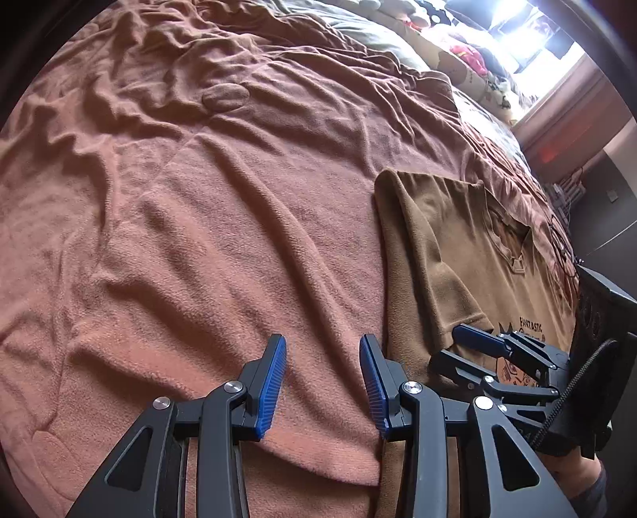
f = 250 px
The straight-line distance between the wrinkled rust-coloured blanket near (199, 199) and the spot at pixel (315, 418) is 16.9 cm.
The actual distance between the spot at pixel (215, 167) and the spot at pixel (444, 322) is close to 23.6 cm.
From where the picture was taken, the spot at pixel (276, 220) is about 17.1 cm away.
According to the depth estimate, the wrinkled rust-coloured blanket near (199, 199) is 16.1 cm from the camera.
